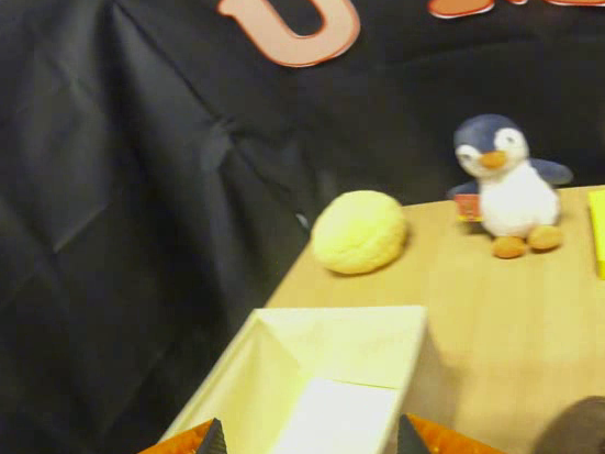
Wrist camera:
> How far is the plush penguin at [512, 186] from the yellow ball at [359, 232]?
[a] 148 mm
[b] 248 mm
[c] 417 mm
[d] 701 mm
[b] 248 mm
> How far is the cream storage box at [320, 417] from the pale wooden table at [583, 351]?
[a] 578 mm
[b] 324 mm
[b] 324 mm
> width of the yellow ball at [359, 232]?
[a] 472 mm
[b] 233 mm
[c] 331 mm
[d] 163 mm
[d] 163 mm
